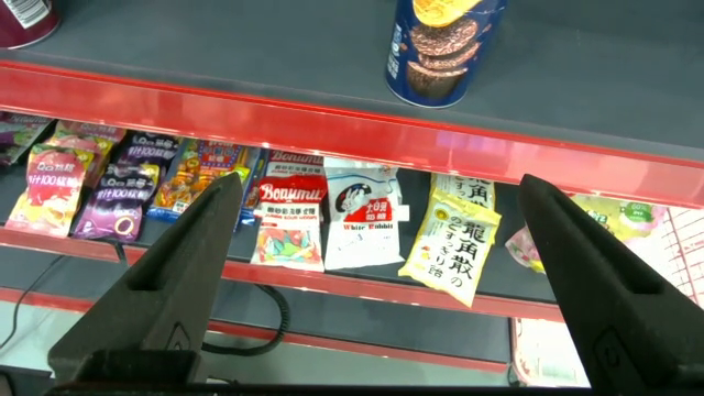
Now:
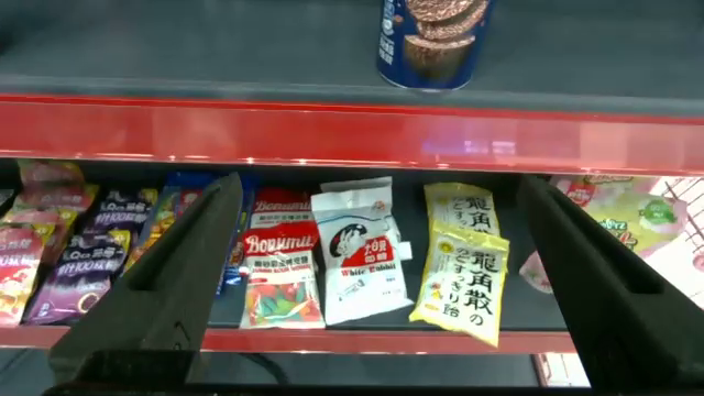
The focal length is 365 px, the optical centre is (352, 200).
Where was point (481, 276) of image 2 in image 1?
[468, 244]
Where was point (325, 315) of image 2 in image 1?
[324, 260]
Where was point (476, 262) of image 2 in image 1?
[467, 231]
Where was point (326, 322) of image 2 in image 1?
[325, 267]
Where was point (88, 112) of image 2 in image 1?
[143, 93]
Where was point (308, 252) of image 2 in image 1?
[316, 205]
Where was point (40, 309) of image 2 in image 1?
[84, 226]
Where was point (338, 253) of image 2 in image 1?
[342, 209]
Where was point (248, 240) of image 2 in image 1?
[263, 187]
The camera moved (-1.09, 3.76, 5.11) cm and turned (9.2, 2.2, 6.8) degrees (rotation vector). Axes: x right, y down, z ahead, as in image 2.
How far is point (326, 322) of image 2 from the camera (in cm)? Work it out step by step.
In image 1: (325, 267)
Lens distortion: small
Corrected for the turn = (325, 267) rotated by (-9.2, -2.2, -6.8) degrees = (321, 334)
Disparity in y = 334 − 322 = 12 px
Pixels from centre = 334 − 200 = 134 px
Depth = (focal length × move down − pixels from centre × move ahead) ÷ disparity = (365 × 3.76 − 134 × 5.11) ÷ 12 = (1372.4 − 684.74) ÷ 12 = 687.66 ÷ 12 = 57.3 cm
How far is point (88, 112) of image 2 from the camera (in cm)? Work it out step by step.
In image 1: (143, 93)
Lens distortion: small
Corrected for the turn = (143, 93) rotated by (-9.2, -2.2, -6.8) degrees = (122, 178)
Disparity in y = 178 − 112 = 66 px
Pixels from centre = 178 − 200 = -22 px
Depth = (focal length × move down − pixels from centre × move ahead) ÷ disparity = (365 × 3.76 − (-22) × 5.11) ÷ 66 = (1372.4 − (-112.42)) ÷ 66 = 1484.82 ÷ 66 = 22.5 cm
